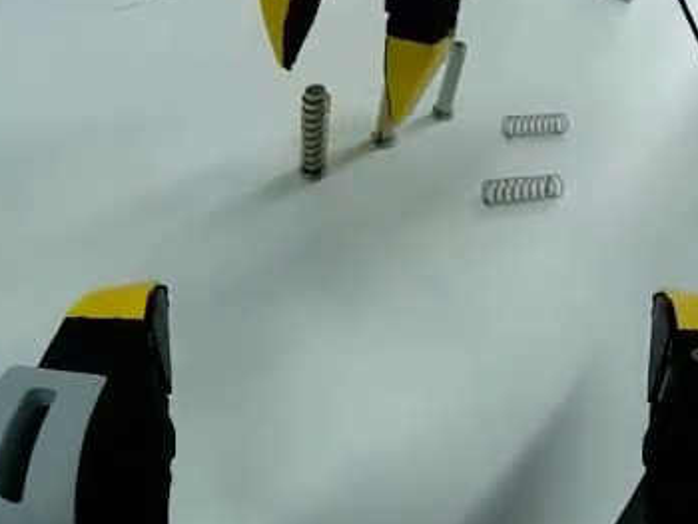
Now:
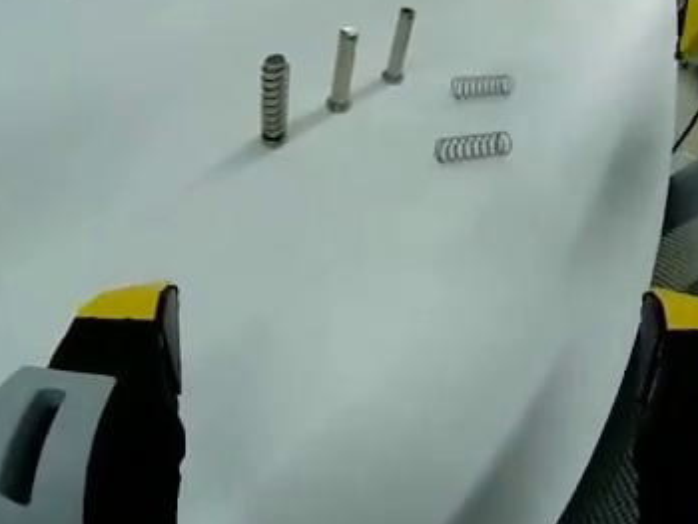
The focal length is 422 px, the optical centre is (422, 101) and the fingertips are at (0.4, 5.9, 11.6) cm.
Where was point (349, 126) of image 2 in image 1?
[394, 163]
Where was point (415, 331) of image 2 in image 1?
[445, 378]
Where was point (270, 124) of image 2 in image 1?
[309, 156]
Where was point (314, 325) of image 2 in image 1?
[338, 364]
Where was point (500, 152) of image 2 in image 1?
[550, 196]
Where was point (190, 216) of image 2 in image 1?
[219, 242]
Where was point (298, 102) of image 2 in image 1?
[339, 135]
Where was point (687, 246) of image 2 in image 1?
out of view
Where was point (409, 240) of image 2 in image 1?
[448, 284]
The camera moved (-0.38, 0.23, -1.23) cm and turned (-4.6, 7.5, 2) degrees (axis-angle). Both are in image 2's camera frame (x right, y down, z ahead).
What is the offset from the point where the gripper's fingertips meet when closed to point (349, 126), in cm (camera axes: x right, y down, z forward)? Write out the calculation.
Match in image 1: (394, 163)
Lens distortion: small
With the camera's turn undone = (394, 163) rotated by (4.6, -7.5, -2) degrees = (340, 131)
Parallax in x = 340 − 349 = -9 px, too small to triangulate
Depth ≈ 27.2 cm
Right of the camera = (x − centre x) × depth / focal length = (349 − 422) × 27.2 / 422 = -4.7 cm
Down from the camera = (y − centre y) × depth / focal length = (126 − 101) × 27.2 / 422 = 1.6 cm
From the fingertips = (right, down, depth) − fingertips = (-4.7, 1.6, 27.2) − (0.4, 5.9, 11.6) = (-5.1, -4.3, 15.6) cm
Would closing now pinch that exact spot? no
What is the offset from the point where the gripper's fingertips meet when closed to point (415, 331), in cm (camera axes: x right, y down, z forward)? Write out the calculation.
Match in image 1: (445, 378)
Lens distortion: too large to triangulate
Depth ≈ 17.1 cm
Right of the camera ≈ -0.3 cm
Down from the camera ≈ 10.4 cm
From the fingertips = (right, down, depth) − fingertips = (-0.3, 10.4, 17.1) − (0.4, 5.9, 11.6) = (-0.7, 4.5, 5.5) cm
Would closing now pinch that exact spot? no
